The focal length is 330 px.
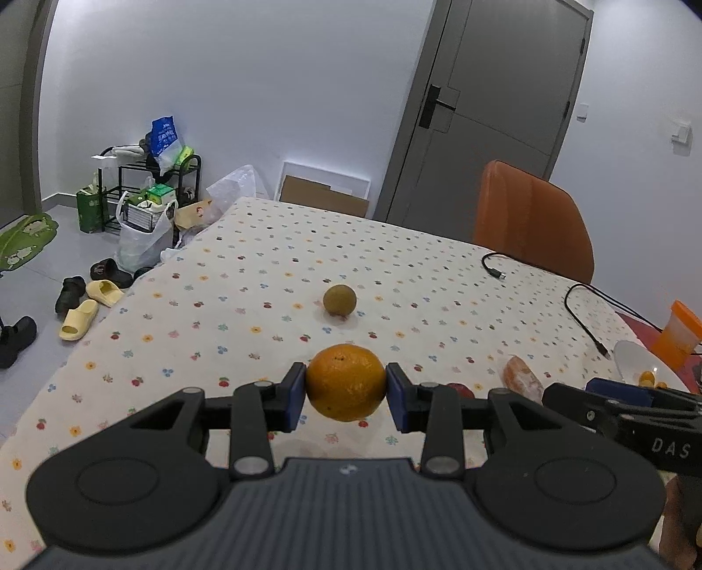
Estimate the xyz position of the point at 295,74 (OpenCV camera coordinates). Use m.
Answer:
(-0.262, -1.086, 1.341)

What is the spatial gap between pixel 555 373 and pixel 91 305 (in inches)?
59.84

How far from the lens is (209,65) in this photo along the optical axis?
1295mm

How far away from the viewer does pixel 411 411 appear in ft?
0.337

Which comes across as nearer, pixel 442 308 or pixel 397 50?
pixel 442 308

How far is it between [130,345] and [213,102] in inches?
67.14

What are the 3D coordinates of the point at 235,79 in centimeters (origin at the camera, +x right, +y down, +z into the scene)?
(-58.2, -110.5, 134.7)

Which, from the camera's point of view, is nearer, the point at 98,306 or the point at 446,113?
the point at 98,306

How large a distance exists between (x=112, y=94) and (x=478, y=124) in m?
2.138

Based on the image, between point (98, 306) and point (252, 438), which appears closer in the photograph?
point (252, 438)

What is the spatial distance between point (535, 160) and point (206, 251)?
1794 mm

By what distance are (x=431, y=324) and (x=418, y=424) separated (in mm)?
208

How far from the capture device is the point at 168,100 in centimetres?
138.0

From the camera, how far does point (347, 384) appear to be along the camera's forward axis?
0.132 meters

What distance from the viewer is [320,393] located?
0.441 feet

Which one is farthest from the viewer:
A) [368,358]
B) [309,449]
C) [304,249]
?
[304,249]

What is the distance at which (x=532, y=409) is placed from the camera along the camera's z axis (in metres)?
0.081

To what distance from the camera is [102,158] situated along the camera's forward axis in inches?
50.99

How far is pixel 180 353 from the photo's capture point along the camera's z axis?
198 millimetres

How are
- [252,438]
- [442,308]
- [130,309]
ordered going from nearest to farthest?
1. [252,438]
2. [130,309]
3. [442,308]

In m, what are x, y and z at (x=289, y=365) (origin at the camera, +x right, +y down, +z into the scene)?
(-0.040, 0.049, 0.218)

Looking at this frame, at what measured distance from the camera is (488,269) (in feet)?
1.488

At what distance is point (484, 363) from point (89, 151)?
241.6 cm
